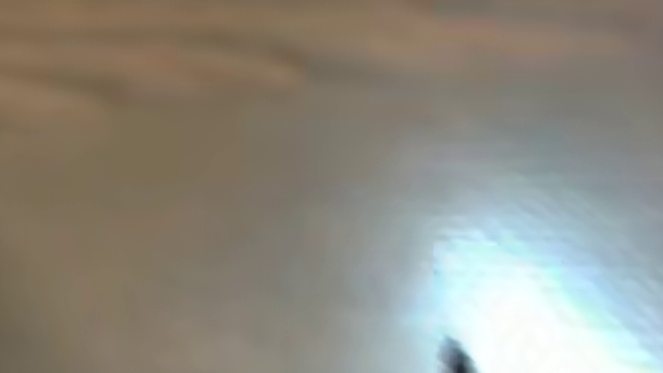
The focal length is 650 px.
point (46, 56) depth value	24 cm
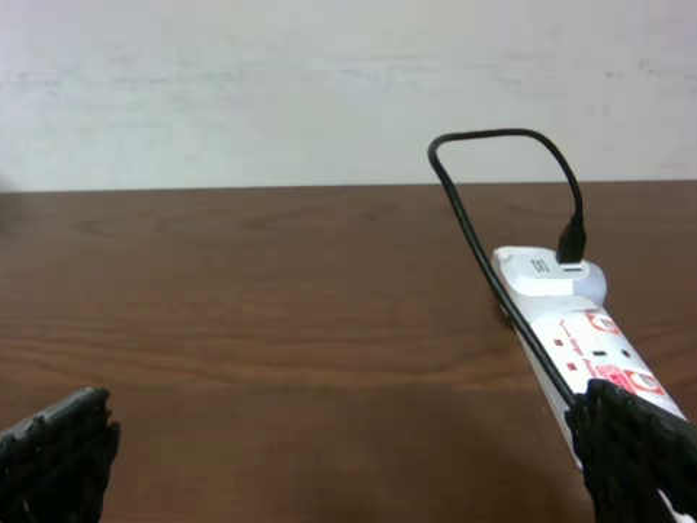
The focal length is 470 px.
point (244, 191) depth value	62 cm
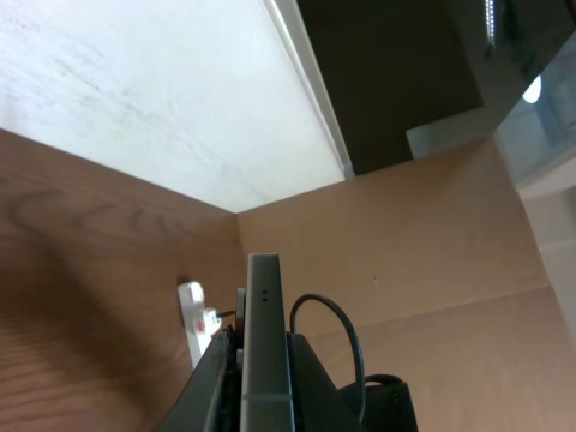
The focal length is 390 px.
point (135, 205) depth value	70 cm
